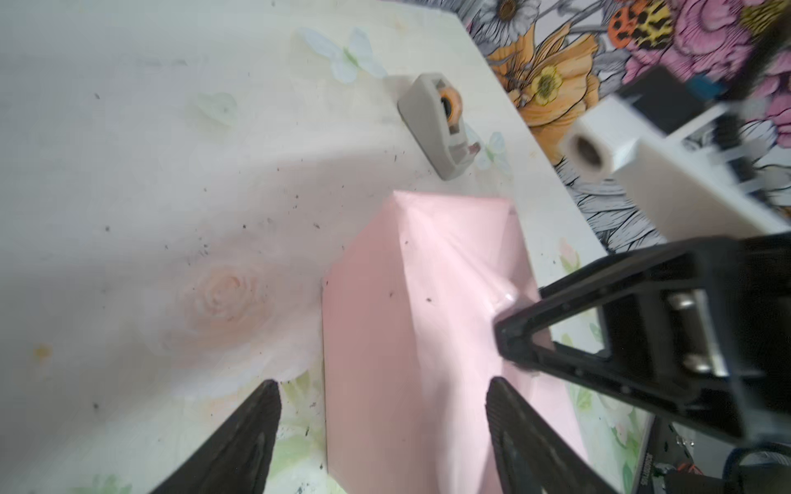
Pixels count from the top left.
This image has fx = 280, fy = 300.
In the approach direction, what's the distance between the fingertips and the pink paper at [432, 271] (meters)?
about 0.039 m

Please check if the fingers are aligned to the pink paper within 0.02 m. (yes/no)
no

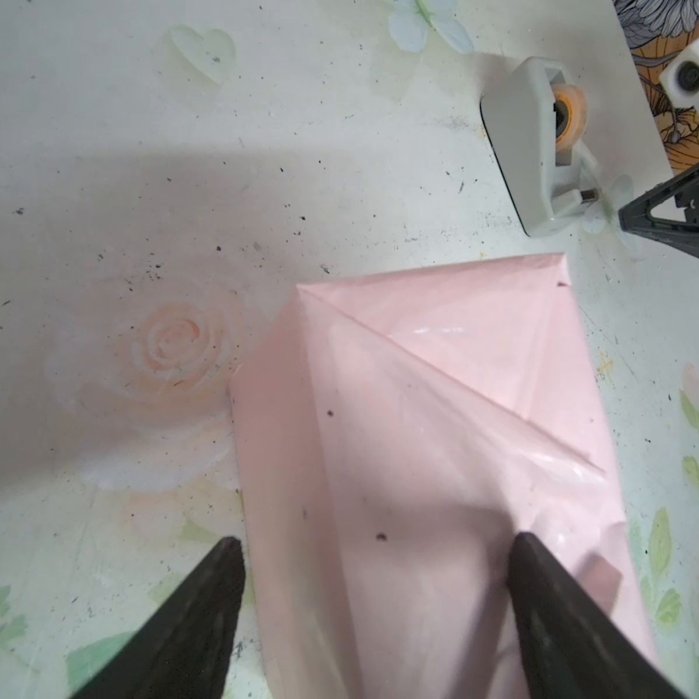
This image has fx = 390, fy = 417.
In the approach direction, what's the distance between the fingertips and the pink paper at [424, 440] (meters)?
about 0.005 m

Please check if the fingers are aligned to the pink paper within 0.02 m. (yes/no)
no

